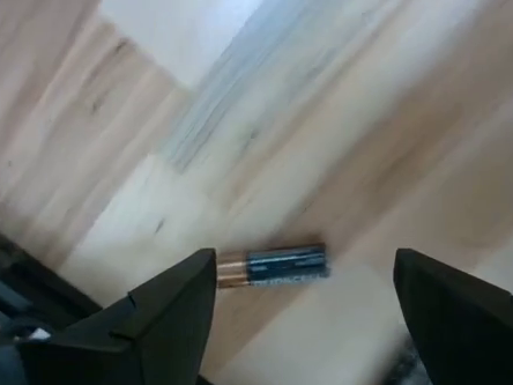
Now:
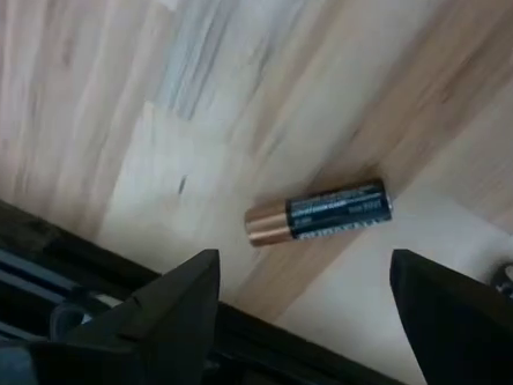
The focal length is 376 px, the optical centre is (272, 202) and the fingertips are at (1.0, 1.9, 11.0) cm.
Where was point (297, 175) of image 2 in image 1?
[260, 231]
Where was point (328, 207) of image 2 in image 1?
[280, 259]
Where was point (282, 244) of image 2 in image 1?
[239, 289]
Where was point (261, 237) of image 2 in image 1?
[223, 279]
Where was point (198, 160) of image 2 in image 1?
[179, 206]
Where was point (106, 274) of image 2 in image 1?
[61, 301]
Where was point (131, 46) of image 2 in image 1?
[151, 109]
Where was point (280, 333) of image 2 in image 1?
out of view
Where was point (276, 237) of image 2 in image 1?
[235, 281]
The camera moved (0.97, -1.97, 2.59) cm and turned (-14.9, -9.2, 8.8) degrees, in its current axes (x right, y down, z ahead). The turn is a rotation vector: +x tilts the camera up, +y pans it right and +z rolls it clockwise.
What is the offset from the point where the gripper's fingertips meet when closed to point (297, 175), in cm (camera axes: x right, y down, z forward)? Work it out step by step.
Match in image 1: (260, 231)
Lens distortion: small
Corrected for the turn = (260, 231) rotated by (14.9, 9.2, -8.8) degrees = (318, 129)
Parallax in y = 129 - 175 = -46 px
Pixels from centre = 129 - 202 = -73 px
Depth = (focal length * move down - pixels from centre * move ahead) / parallax = (376 * (-1.97) - (-73) * 2.59) / (-46) = (-740.72 - (-189.07)) / (-46) = -551.65 / (-46) = 12.0 cm
Right of the camera = (x - centre x) * depth / focal length = (297 - 272) * 12.0 / 376 = 0.8 cm
Down from the camera = (y - centre y) * depth / focal length = (175 - 202) * 12.0 / 376 = -0.9 cm
From the fingertips = (right, down, depth) - fingertips = (0.8, -0.9, 12.0) - (1.0, 1.9, 11.0) = (-0.2, -2.8, 1.0) cm
Between the fingers? no
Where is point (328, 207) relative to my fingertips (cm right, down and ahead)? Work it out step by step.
Match in image 1: (280, 259)
Lens distortion: small
Corrected for the turn = (280, 259) rotated by (14.9, 9.2, -8.8) degrees = (342, 154)
Parallax in y = 154 - 207 = -53 px
Pixels from centre = 154 - 202 = -48 px
Depth = (focal length * move down - pixels from centre * move ahead) / parallax = (376 * (-1.97) - (-48) * 2.59) / (-53) = (-740.72 - (-124.32)) / (-53) = -616.4 / (-53) = 11.6 cm
Right of the camera = (x - centre x) * depth / focal length = (328 - 272) * 11.6 / 376 = 1.7 cm
Down from the camera = (y - centre y) * depth / focal length = (207 - 202) * 11.6 / 376 = 0.2 cm
From the fingertips = (right, down, depth) - fingertips = (1.7, 0.2, 11.6) - (1.0, 1.9, 11.0) = (0.7, -1.7, 0.6) cm
Between the fingers? maybe
